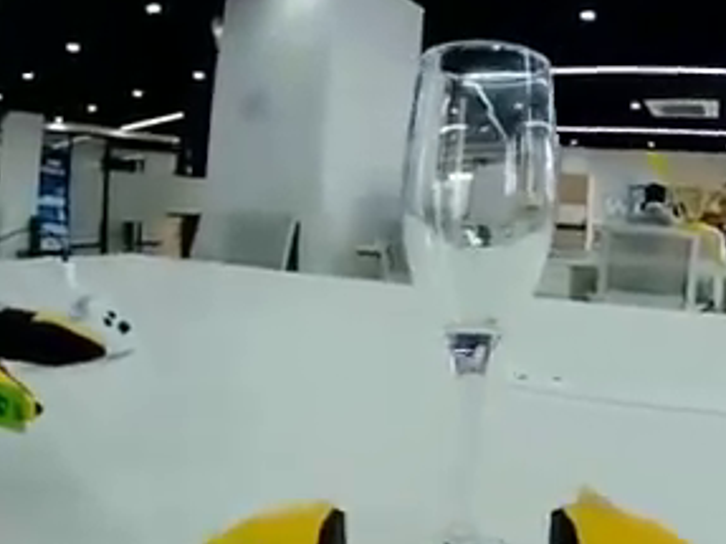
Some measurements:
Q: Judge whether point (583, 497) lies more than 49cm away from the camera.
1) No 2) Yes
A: 1
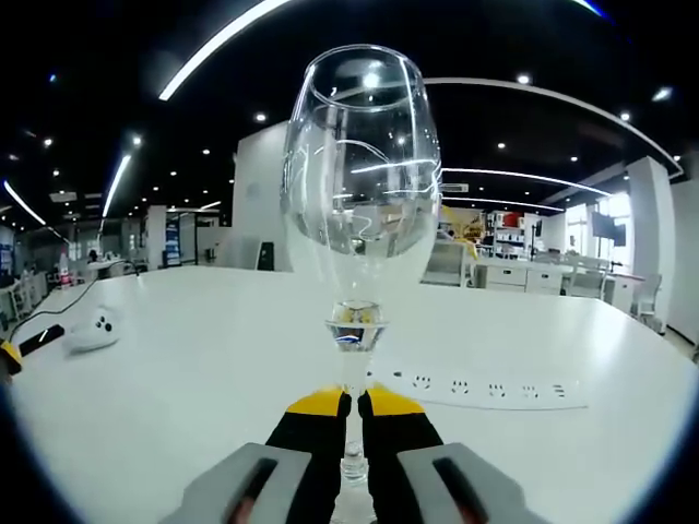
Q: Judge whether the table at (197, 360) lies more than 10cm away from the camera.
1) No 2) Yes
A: 2
